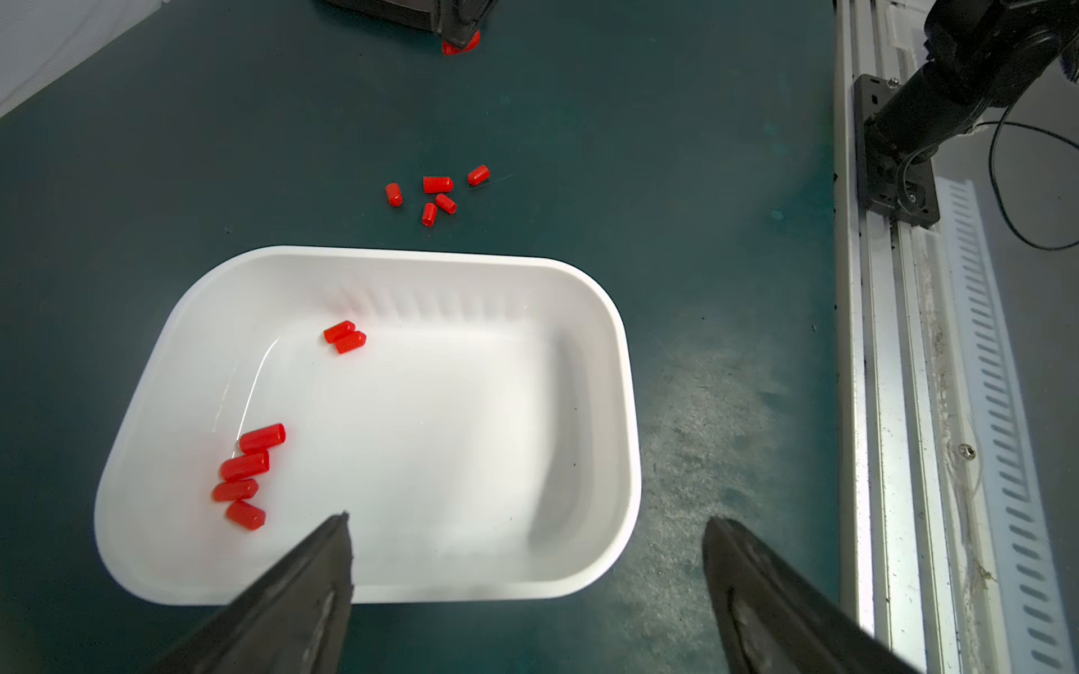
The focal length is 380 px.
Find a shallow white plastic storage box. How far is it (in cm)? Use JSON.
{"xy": [462, 431], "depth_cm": 24.6}
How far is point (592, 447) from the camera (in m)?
0.243
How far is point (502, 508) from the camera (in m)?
0.230
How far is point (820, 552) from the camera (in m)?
0.240
